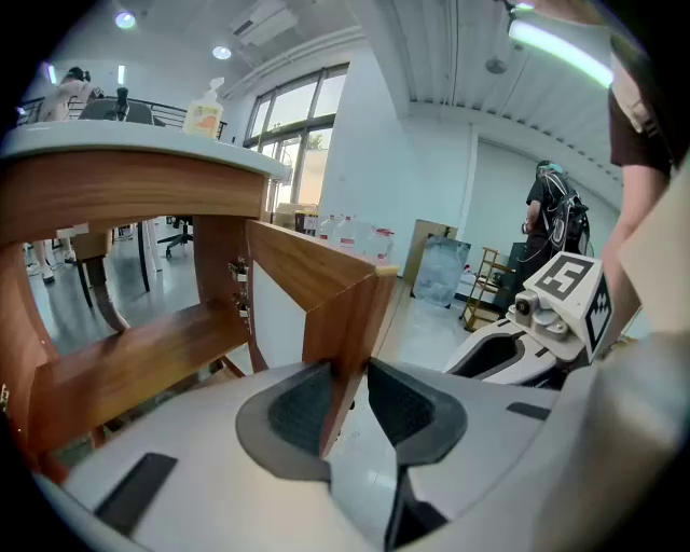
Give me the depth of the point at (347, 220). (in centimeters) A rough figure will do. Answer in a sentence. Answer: From the viewpoint of this photo, the point at (347, 220) is 192 cm away.
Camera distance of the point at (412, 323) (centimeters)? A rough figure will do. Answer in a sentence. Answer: The depth of the point at (412, 323) is 127 cm.
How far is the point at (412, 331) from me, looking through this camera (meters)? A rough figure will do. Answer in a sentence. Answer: Relative to the camera, the point at (412, 331) sits at a depth of 1.15 m.
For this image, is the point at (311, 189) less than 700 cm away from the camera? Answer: Yes
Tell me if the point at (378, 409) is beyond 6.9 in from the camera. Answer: No
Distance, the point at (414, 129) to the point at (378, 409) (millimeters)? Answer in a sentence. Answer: The point at (414, 129) and the point at (378, 409) are 3146 mm apart.
